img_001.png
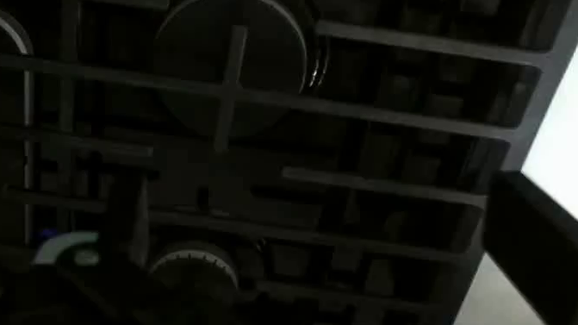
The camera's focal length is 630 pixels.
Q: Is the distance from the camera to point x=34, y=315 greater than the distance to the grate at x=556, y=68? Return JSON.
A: {"answer": false}
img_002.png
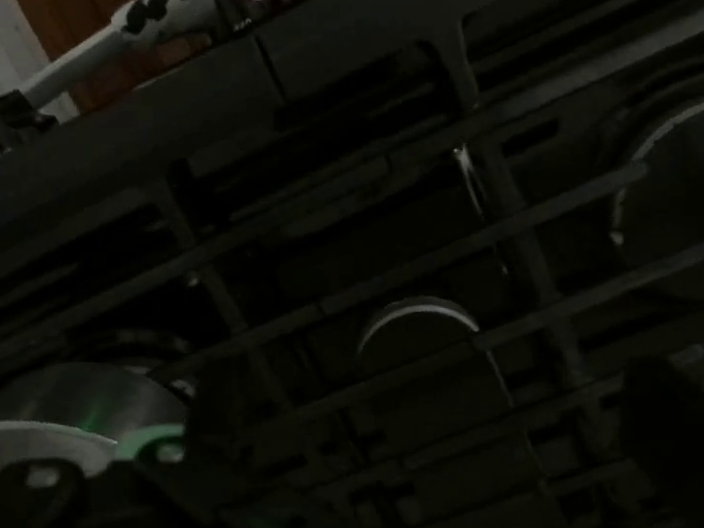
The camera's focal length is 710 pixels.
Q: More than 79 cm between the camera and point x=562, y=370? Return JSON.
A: {"answer": false}
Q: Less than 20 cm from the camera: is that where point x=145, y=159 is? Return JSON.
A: {"answer": false}
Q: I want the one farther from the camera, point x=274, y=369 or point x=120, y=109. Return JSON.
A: {"answer": "point x=274, y=369"}
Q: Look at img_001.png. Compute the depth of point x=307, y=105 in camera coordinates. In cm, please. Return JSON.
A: {"answer_cm": 41.7}
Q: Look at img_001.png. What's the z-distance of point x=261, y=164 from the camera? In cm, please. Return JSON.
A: {"answer_cm": 47.9}
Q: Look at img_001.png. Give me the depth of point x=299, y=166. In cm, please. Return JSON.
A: {"answer_cm": 45.4}
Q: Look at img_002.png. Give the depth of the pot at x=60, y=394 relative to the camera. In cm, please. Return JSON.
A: {"answer_cm": 33.1}
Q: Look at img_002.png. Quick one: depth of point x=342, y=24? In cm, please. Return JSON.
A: {"answer_cm": 31.2}
